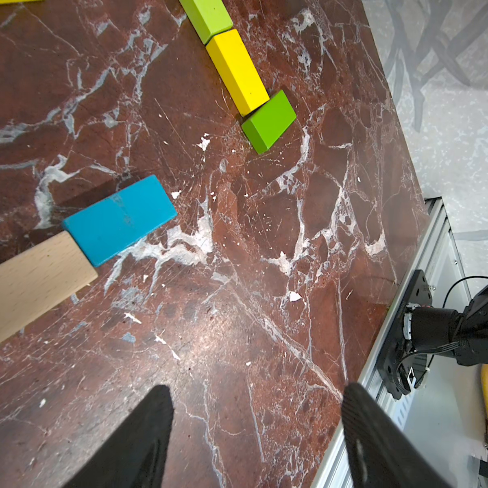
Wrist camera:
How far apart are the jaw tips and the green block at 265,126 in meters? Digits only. 0.218
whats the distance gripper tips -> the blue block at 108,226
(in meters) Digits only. 0.124
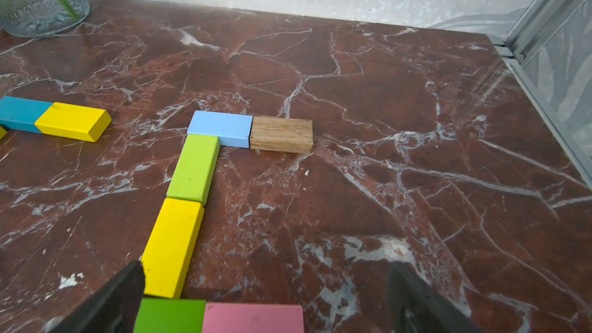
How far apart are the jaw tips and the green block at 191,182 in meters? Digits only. 0.122
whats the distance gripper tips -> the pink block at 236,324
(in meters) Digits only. 0.080
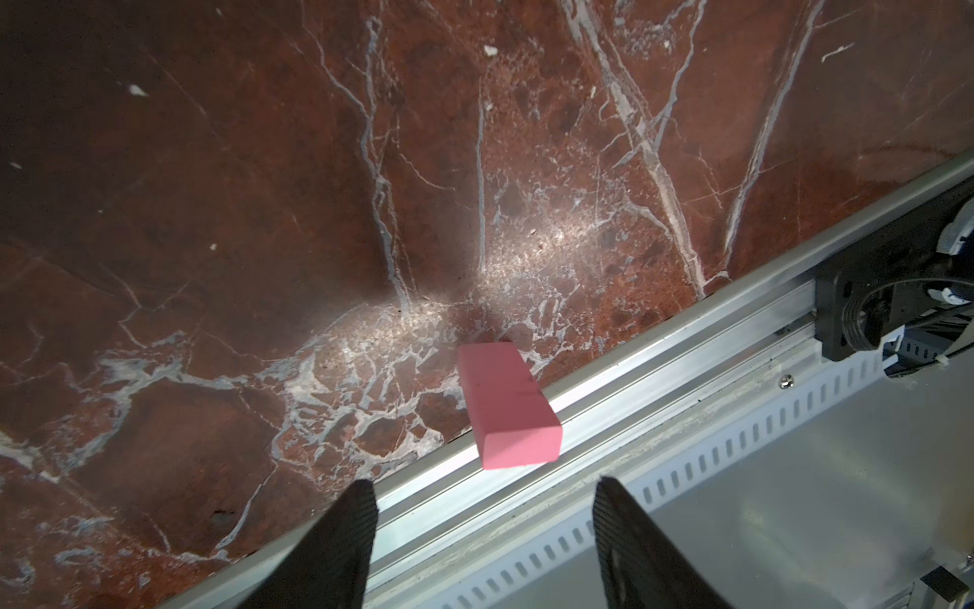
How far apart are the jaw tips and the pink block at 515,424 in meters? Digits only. 0.028
